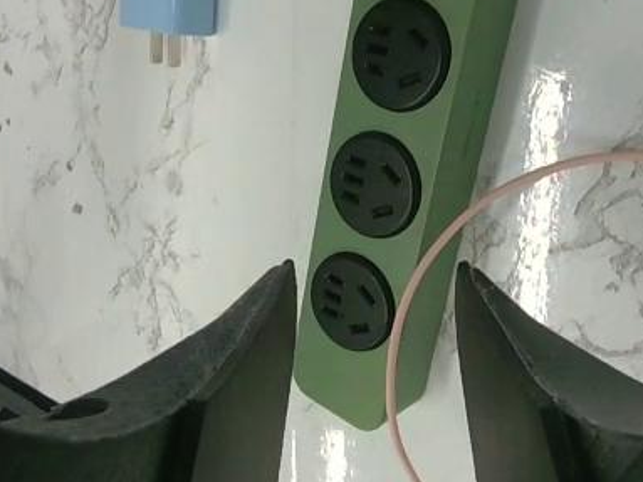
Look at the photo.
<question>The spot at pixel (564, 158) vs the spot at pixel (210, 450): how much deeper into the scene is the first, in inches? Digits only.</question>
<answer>5.1</answer>
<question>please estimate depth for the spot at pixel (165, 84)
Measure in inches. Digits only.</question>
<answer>12.9</answer>
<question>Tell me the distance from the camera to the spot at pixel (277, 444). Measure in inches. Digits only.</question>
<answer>4.9</answer>
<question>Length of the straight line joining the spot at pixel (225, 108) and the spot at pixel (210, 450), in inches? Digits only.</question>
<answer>9.5</answer>
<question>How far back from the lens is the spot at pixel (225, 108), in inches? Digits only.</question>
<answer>12.0</answer>
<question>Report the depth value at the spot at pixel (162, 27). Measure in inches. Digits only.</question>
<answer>11.2</answer>
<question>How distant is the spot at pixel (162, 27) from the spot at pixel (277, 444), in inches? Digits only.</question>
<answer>8.4</answer>
